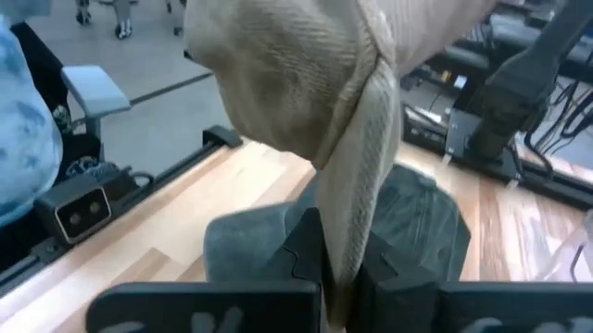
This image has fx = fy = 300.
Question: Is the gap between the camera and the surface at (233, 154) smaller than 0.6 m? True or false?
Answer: true

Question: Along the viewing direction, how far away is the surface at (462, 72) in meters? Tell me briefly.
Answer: Around 0.459 m.

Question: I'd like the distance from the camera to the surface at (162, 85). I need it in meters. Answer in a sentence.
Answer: It's about 2.186 m away.

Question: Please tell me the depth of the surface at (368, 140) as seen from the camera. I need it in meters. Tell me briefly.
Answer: Close to 0.061 m.

